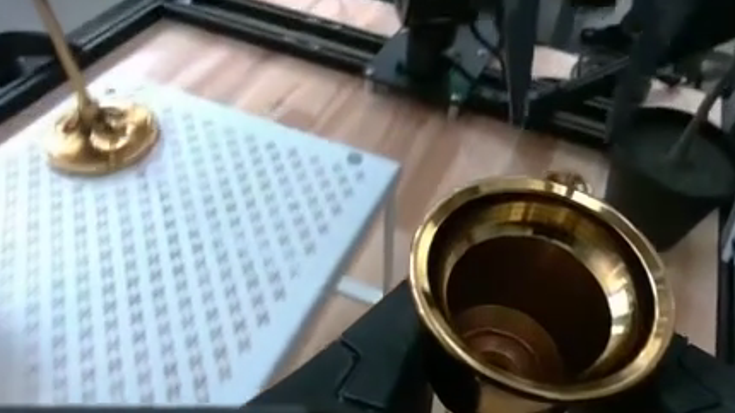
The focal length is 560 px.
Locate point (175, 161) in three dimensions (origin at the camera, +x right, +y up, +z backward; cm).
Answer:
(-11.9, 2.8, -36.5)

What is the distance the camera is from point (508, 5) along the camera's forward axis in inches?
8.12

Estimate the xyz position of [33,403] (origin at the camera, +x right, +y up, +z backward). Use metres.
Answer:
(-0.144, -0.086, -0.261)

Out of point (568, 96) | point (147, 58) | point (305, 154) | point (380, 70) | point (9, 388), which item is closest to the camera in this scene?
point (9, 388)

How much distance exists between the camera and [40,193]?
34.6 cm

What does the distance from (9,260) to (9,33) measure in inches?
17.95

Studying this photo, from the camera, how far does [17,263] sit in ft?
1.02

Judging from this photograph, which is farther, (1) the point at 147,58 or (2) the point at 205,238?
(1) the point at 147,58

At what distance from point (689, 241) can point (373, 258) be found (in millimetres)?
316

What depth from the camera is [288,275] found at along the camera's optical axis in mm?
305

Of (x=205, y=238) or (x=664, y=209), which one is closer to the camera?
(x=205, y=238)

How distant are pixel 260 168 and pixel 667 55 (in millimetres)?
245

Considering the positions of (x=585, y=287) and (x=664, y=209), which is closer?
(x=585, y=287)

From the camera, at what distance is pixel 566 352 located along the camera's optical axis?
89mm

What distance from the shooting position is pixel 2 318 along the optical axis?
0.951ft

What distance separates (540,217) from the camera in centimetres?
9.0

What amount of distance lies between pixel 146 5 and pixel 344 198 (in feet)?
1.85

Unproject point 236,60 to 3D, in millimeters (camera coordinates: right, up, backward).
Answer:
(-159, 181, -712)

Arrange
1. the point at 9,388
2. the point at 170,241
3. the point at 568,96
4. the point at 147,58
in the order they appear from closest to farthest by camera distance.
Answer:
the point at 9,388 < the point at 170,241 < the point at 568,96 < the point at 147,58

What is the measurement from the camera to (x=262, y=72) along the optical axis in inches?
27.40

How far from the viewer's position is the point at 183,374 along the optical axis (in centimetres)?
26.8

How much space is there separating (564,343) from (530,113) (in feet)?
1.86

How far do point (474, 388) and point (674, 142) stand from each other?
0.51m
